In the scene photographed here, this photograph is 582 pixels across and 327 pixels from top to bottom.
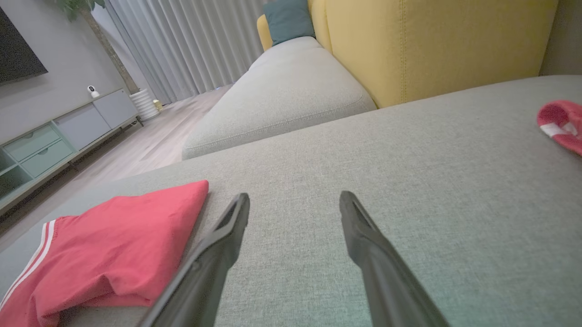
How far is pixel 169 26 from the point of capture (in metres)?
3.106

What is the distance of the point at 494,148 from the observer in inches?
8.17

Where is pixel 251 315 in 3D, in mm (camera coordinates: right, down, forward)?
(-27, 91, 150)

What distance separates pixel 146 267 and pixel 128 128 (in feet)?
11.802

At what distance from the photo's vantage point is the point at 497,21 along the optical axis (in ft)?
1.207

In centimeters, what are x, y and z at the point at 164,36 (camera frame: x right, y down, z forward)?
(-184.2, -211.5, 318.0)

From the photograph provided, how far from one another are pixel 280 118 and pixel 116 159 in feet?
6.887

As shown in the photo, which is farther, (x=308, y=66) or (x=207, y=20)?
(x=207, y=20)

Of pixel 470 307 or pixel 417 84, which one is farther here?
pixel 417 84

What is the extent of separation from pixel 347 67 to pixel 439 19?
22.91 inches

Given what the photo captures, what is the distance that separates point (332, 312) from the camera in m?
0.138

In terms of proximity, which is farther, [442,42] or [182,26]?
[182,26]

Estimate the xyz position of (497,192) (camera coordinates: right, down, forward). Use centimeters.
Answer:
(15.9, 0.9, 16.9)

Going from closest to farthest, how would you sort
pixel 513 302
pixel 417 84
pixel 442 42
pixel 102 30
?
pixel 513 302 → pixel 442 42 → pixel 417 84 → pixel 102 30

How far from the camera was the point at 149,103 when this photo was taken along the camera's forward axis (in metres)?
3.089

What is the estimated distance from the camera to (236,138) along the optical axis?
0.588m

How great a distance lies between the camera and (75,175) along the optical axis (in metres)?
2.016

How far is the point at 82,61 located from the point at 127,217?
11.770 feet

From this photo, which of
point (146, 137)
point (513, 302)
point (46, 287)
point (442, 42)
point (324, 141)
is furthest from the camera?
point (146, 137)

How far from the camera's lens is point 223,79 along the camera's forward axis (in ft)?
11.552

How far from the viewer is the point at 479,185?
0.178 meters

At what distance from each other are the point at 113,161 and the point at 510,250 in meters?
2.535

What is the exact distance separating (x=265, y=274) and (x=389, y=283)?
0.403 ft
